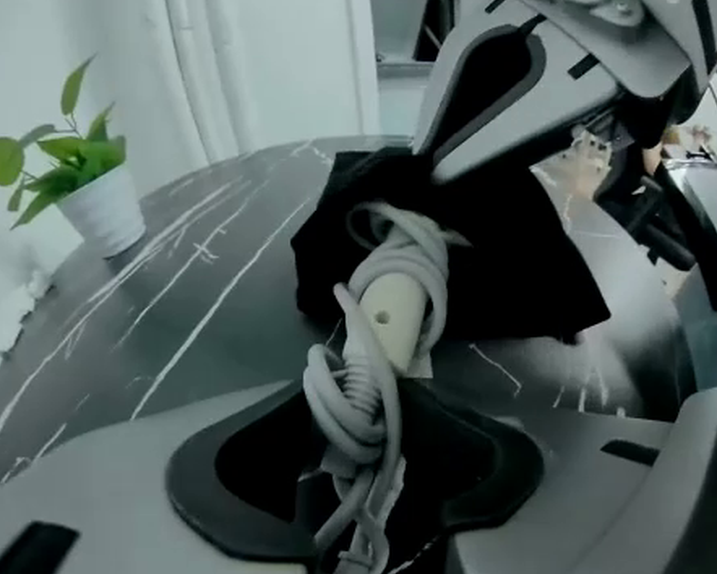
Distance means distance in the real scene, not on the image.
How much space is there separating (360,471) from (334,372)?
4.0 centimetres

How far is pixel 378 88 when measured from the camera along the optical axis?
115.4 cm

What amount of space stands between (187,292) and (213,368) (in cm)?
8.6

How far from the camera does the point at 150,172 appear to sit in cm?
59.5

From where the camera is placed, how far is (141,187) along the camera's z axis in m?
0.625

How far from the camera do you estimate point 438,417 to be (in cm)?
7.4

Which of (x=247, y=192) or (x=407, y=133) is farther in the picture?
(x=407, y=133)

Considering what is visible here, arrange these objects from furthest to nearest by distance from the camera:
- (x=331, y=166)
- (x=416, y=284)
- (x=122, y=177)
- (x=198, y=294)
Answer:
(x=331, y=166) → (x=122, y=177) → (x=198, y=294) → (x=416, y=284)

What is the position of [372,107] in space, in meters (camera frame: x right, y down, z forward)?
(0.073, -0.829, 0.963)

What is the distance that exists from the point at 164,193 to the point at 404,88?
1.513 m

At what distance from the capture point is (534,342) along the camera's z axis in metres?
0.129

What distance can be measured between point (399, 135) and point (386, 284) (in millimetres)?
521

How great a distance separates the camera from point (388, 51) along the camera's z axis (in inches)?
49.14

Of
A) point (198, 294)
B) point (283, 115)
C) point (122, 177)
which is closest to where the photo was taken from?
point (198, 294)

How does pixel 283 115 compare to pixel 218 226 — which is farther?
pixel 283 115

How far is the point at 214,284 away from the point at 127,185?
21.8 centimetres

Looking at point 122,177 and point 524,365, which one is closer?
point 524,365

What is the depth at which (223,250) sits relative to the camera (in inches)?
8.64

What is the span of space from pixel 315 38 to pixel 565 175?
97.9 centimetres

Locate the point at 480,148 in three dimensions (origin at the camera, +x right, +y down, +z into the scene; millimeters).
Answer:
(57, -62, 96)

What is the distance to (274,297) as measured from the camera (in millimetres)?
171

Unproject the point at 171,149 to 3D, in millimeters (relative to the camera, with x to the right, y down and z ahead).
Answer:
(-554, -396, 541)

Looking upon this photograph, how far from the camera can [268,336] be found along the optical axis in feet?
0.486
